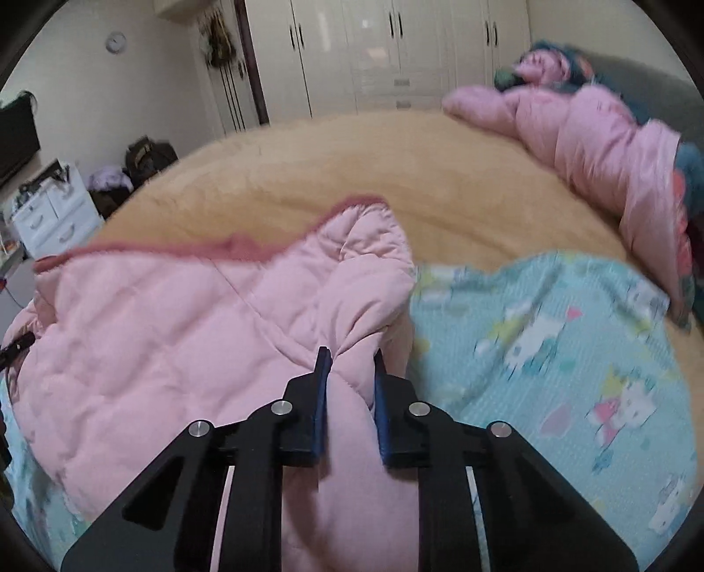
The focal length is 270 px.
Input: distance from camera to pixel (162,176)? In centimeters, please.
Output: 89.3
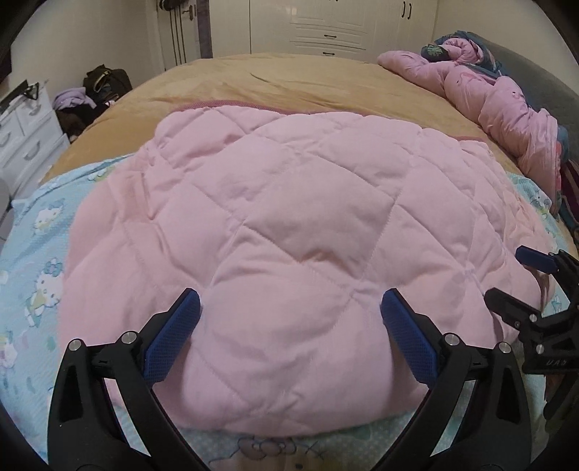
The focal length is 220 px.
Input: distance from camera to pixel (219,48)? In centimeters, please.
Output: 156.0
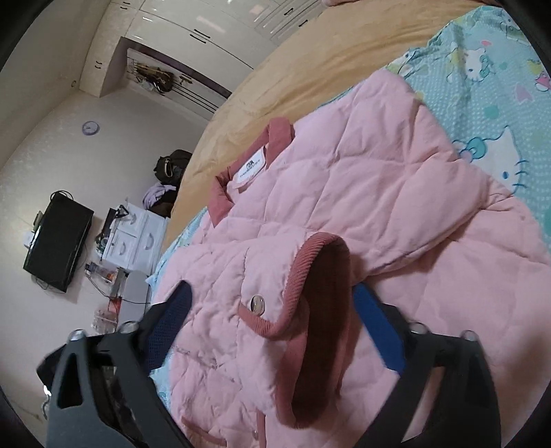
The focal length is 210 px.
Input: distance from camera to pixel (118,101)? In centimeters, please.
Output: 193.1
